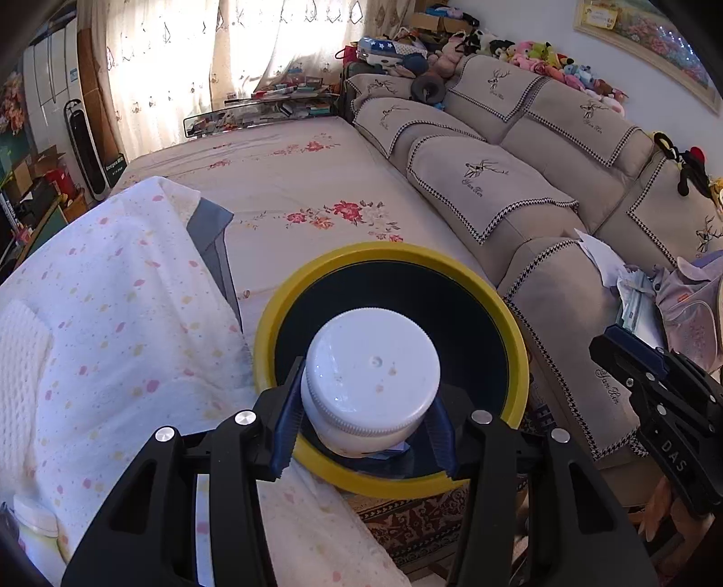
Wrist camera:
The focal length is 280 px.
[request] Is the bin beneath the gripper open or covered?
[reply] The bin is open.
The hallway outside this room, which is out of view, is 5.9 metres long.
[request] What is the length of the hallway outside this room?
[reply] The hallway is 5.9 metres long.
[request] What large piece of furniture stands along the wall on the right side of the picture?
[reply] It is a sofa with decorative covers.
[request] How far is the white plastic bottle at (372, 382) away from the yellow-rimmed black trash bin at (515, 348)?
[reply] 0.190 m
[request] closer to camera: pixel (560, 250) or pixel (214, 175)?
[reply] Pixel (560, 250)
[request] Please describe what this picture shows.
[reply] A black gripper holds a white container with a ridged lid above a round bin in a furnished room, with a sofa on the right and fabric-covered surfaces on the left.
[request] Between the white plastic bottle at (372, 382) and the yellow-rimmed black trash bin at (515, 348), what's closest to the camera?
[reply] The white plastic bottle
